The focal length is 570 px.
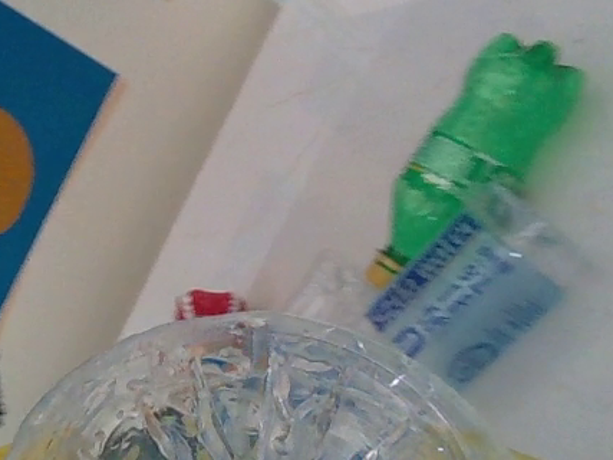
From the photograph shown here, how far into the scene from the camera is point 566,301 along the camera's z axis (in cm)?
29.9

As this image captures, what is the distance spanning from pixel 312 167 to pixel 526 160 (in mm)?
224

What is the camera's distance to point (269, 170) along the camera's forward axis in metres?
0.575

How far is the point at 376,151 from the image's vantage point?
0.464 m

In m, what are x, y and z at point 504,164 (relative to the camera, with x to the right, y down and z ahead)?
(0.107, -0.035, 0.323)

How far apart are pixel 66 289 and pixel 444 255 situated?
536 mm

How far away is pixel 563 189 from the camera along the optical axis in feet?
1.083

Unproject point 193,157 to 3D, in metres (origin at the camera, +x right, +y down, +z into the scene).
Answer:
(-0.153, -0.097, 0.752)

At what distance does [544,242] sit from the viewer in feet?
0.926

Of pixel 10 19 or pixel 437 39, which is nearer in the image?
pixel 437 39

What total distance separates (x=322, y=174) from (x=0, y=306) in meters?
0.424

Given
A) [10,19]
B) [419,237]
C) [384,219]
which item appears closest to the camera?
[419,237]

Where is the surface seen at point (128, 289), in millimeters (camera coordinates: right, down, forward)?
(-235, 78, 722)

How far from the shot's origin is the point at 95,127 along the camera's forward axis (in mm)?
675

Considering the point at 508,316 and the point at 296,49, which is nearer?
the point at 508,316

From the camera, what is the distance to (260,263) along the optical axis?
0.515 meters

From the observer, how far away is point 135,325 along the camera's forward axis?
64.8 cm

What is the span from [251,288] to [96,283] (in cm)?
29.1

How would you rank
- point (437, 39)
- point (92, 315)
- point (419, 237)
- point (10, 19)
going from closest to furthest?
1. point (419, 237)
2. point (437, 39)
3. point (10, 19)
4. point (92, 315)

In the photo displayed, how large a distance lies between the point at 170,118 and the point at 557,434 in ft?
1.951

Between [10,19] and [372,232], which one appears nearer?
[372,232]

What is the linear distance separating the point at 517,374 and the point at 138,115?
56.2 cm

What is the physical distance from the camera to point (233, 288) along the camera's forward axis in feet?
1.737
